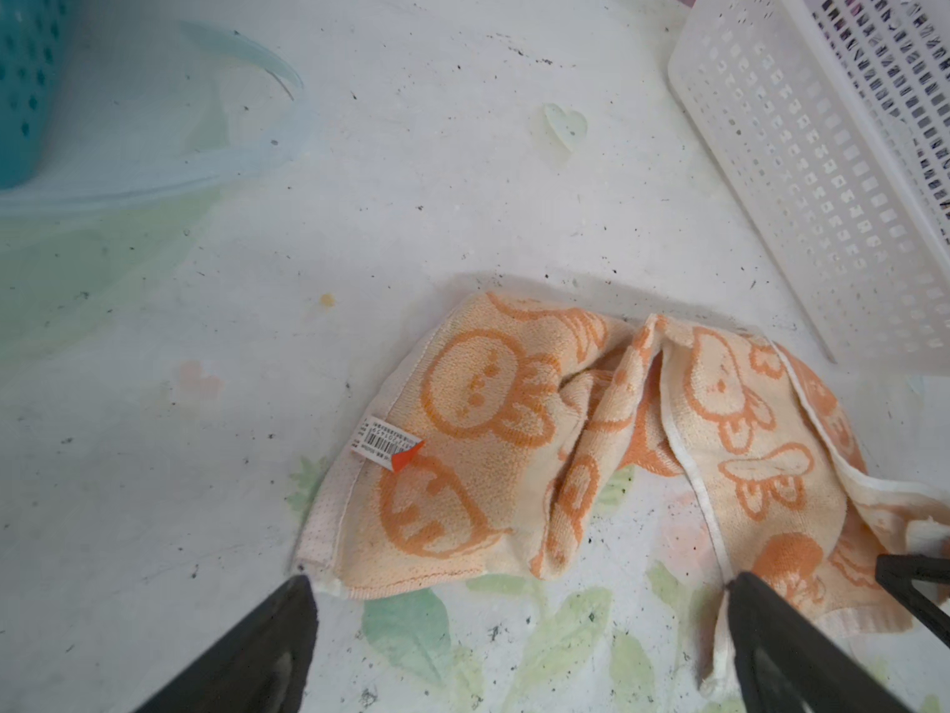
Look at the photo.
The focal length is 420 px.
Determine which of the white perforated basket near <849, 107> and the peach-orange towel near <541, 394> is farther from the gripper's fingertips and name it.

The white perforated basket.

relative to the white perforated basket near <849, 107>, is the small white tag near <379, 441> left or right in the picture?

Left.

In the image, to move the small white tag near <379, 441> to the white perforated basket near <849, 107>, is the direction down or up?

Up.

